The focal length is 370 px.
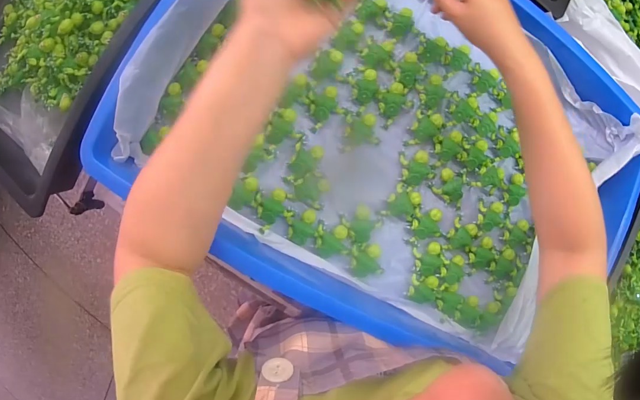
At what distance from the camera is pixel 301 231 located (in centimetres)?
39.4

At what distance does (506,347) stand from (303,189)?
0.316 m

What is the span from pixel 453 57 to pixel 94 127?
1.301 ft

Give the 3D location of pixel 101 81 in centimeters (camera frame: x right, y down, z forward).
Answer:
(-21.8, -11.0, 29.6)

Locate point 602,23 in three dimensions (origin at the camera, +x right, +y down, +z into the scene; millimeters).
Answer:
(371, -239, 337)

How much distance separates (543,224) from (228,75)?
0.302m

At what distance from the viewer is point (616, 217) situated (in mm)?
374

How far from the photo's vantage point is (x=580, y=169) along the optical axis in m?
0.268

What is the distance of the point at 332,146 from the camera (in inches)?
15.87

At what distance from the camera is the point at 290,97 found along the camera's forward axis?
1.257 feet

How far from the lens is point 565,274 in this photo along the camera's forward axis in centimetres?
27.7

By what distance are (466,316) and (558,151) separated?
0.785 feet

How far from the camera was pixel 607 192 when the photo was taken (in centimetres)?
38.0

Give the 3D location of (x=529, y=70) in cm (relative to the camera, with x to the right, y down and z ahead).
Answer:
(17.7, -11.2, 26.1)

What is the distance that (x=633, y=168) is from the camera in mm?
359

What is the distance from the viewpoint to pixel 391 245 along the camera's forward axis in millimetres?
413
